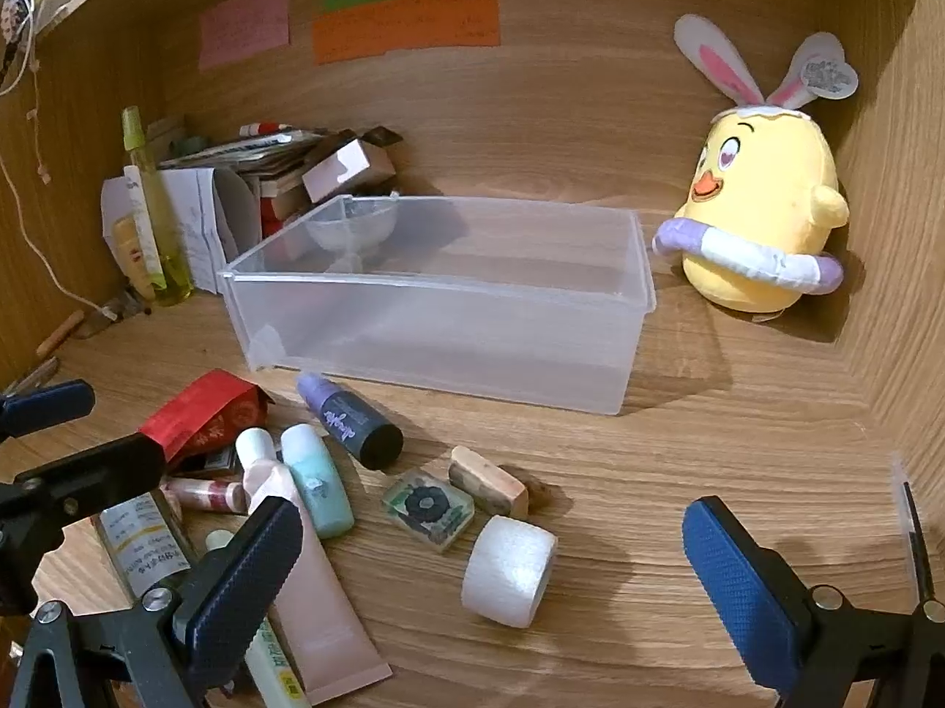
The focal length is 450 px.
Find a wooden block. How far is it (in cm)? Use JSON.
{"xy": [489, 480], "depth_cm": 18.9}
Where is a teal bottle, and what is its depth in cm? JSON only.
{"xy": [317, 479], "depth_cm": 20.1}
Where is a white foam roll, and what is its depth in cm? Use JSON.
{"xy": [509, 579], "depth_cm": 14.3}
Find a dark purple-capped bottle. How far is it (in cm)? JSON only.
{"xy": [353, 420], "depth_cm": 21.6}
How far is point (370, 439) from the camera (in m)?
0.21
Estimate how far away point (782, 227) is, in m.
0.26
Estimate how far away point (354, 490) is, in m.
0.21
